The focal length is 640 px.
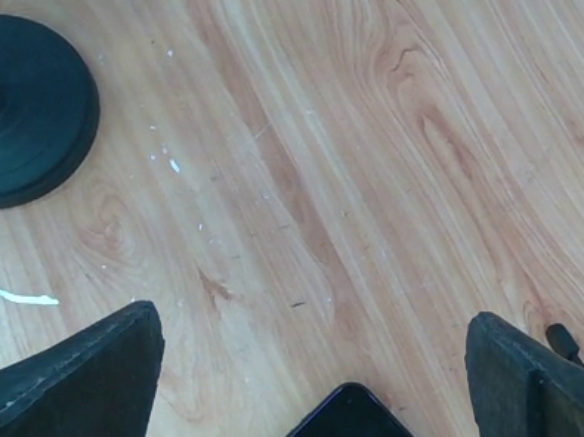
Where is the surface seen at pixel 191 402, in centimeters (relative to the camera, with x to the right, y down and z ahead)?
(-5.3, 9.8, 33.7)

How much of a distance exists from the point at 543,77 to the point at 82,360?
35.7cm

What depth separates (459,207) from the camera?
0.366 meters

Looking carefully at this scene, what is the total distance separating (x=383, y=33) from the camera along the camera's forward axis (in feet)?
1.287

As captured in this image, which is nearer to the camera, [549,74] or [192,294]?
[192,294]

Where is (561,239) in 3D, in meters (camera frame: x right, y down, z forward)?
(0.159, 0.013, 0.363)

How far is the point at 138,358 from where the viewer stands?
0.135 meters

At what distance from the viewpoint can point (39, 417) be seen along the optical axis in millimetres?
92

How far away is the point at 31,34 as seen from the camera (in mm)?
372

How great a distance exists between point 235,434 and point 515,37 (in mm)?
291

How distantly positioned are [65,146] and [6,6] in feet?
0.349

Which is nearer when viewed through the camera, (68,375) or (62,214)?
(68,375)

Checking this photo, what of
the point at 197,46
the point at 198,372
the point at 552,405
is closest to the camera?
the point at 552,405

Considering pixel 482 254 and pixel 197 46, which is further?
pixel 197 46

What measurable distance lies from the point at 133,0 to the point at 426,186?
0.208 meters

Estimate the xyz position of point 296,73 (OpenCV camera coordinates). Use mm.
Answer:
(3, -87, 385)

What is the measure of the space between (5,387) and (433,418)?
28.2 cm

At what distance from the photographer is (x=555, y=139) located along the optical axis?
378mm

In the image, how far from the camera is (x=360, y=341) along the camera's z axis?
34.6 cm

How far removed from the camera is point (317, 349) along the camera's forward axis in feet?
1.132

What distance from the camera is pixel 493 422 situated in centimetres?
11.8

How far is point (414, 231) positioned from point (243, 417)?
0.461ft

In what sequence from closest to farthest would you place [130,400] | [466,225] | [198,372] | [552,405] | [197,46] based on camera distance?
1. [552,405]
2. [130,400]
3. [198,372]
4. [466,225]
5. [197,46]
